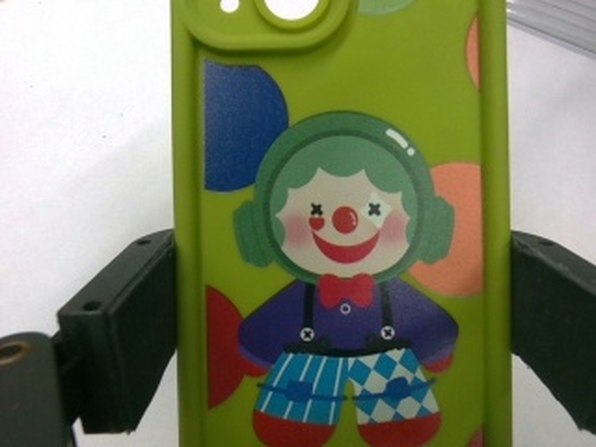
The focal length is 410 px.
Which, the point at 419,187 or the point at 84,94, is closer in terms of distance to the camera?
the point at 419,187

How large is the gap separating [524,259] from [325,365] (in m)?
0.04

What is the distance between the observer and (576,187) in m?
0.19

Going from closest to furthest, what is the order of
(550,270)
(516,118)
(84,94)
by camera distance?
(550,270) < (516,118) < (84,94)

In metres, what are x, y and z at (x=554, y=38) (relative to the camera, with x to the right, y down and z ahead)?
(0.152, -0.110, 0.235)

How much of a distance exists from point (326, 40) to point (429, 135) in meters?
0.03

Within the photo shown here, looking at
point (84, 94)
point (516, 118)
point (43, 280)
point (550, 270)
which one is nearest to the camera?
point (550, 270)

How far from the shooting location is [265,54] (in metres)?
0.08

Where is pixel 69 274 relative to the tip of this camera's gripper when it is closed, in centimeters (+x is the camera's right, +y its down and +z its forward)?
(-11.1, 1.5, 6.4)

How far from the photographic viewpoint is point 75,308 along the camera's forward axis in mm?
63

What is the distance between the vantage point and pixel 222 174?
83 millimetres

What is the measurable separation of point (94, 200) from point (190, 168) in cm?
13.7

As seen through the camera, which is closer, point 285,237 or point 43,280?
point 285,237

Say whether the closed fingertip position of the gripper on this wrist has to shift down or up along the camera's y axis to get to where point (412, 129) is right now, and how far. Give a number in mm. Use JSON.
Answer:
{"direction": "up", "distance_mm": 27}

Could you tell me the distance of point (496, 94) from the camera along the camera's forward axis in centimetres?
8.1

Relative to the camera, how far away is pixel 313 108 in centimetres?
8.2

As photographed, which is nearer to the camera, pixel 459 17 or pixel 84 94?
pixel 459 17

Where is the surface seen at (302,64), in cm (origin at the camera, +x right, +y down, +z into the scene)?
(0.1, -3.2, 8.2)

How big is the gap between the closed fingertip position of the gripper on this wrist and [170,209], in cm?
10.7

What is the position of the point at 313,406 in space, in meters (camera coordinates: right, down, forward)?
(0.003, 0.037, 0.082)

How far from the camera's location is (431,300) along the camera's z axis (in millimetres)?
82

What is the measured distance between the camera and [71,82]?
0.780 ft

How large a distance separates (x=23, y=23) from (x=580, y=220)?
0.34 metres

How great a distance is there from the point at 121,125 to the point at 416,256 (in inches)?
7.51

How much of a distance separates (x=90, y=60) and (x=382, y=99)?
23.0 cm

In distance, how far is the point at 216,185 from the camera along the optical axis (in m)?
0.08

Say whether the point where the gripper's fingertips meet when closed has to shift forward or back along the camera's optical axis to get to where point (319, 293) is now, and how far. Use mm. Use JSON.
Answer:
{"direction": "back", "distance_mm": 31}
